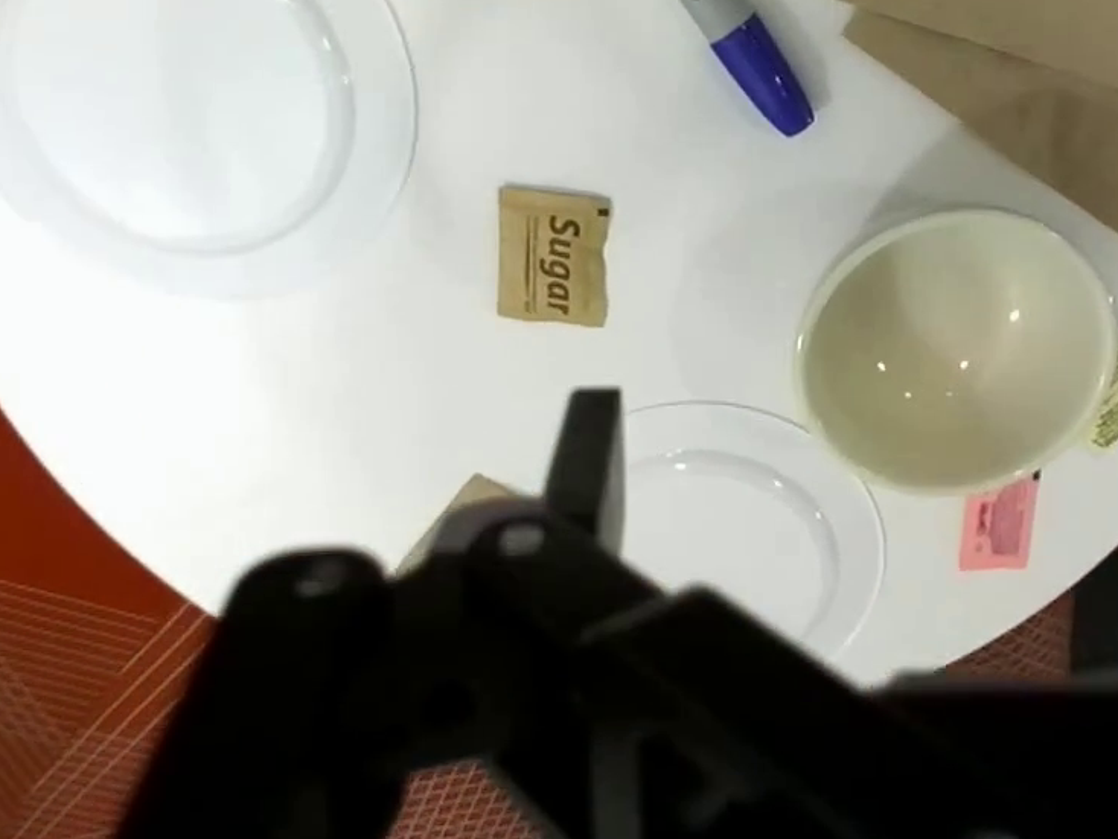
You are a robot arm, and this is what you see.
To get to the sugar packet, must the bowl near (958, 354) move right or left in the picture?
Left.
Is the sugar packet too wide to fit in a gripper that opens to 1.9 cm?
Yes.
